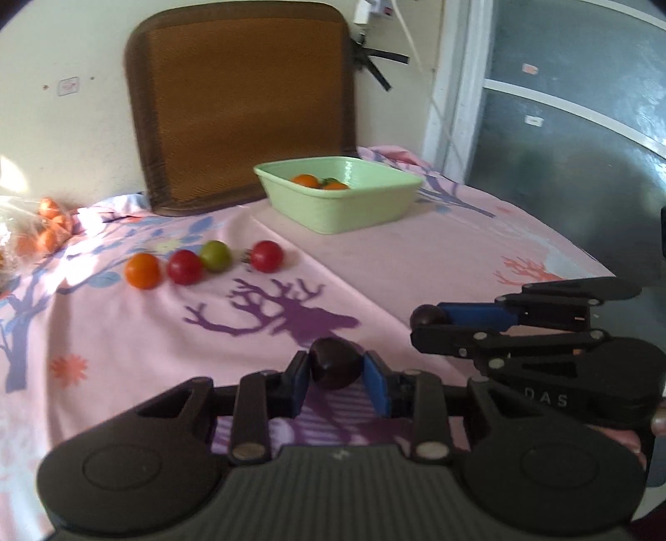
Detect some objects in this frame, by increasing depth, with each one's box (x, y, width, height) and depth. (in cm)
orange cherry tomato: [124, 253, 37, 37]; 20.8 cm
red cherry tomato: [167, 250, 36, 35]; 22.0 cm
green cherry tomato: [199, 240, 34, 33]; 23.7 cm
red cherry tomato: [249, 241, 35, 32]; 24.2 cm
light green bowl: [254, 156, 168, 78]; 31.2 cm
brown mesh chair: [125, 1, 231, 215]; 36.1 cm
orange cherry tomato: [291, 174, 29, 15]; 38.7 cm

